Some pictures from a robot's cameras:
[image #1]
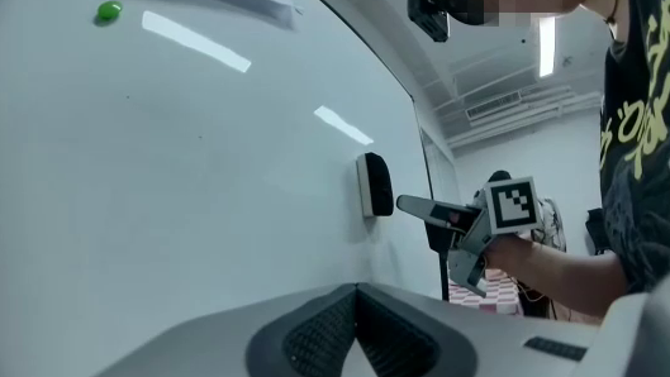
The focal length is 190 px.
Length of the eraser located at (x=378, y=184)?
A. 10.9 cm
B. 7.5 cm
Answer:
A
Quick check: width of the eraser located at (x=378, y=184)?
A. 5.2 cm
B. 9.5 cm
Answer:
A
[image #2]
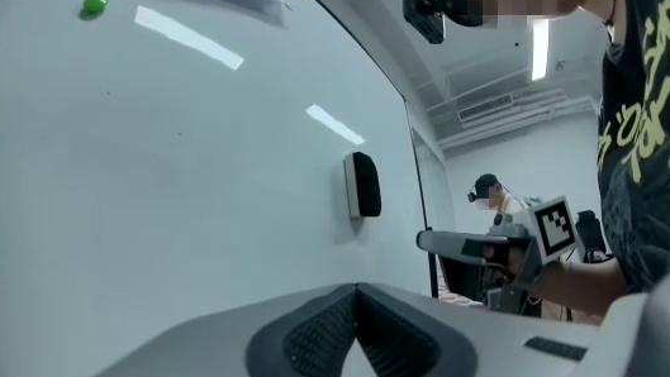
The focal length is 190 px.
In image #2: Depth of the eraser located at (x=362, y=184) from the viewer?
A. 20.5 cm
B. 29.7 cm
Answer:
B
